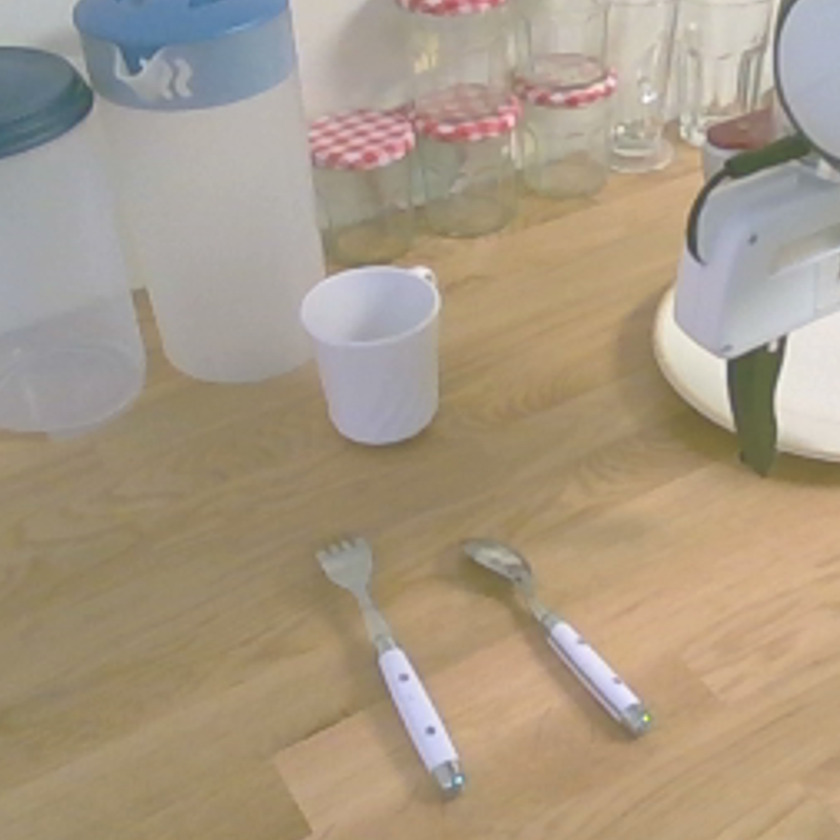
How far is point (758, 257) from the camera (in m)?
0.589
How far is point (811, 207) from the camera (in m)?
0.593
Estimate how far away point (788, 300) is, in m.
0.617
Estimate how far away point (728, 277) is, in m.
0.585
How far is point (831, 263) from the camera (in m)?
0.623
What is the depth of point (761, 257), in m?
0.591
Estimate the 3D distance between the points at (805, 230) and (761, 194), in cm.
3.3
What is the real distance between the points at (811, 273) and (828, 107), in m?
0.176
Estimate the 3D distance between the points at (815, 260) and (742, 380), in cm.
8.0
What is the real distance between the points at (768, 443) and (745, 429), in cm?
1.5
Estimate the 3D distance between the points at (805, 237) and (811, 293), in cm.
3.2
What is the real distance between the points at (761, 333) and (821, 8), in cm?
20.7
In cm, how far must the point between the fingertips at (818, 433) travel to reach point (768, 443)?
5.4
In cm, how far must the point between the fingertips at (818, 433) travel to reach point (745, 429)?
5.6
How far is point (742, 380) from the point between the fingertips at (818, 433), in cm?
8.1
